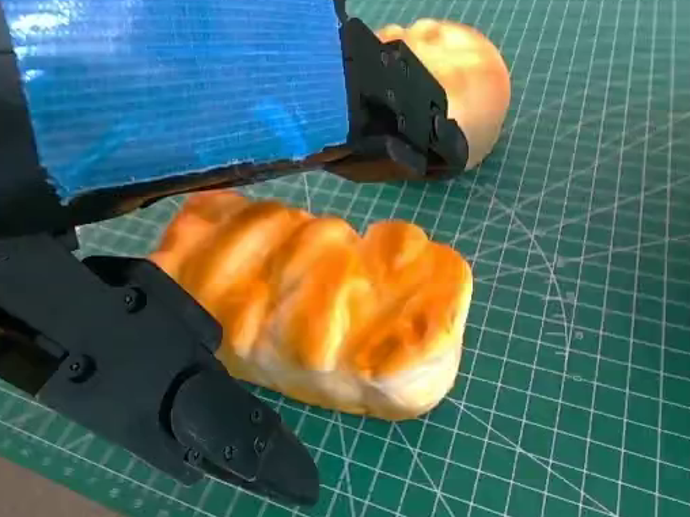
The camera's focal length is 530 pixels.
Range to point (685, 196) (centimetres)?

about 21.4 cm

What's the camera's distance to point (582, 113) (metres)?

about 0.253 m

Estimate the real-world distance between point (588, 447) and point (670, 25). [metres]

about 0.249 m

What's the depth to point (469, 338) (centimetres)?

about 18.8 cm

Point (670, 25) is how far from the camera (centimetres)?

about 28.7 cm

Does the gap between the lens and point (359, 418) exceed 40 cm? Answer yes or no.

no

